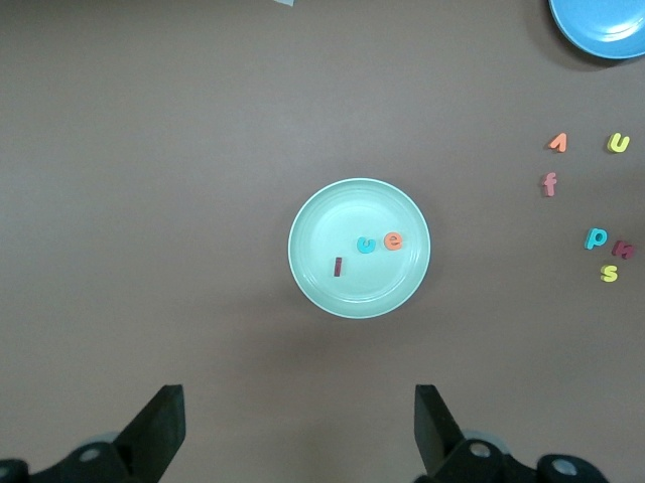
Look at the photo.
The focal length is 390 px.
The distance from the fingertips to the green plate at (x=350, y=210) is 408 millimetres.
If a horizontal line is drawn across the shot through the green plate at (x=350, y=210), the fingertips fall below it.
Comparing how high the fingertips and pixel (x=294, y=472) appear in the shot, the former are higher.
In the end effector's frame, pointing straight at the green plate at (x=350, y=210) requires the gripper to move up.
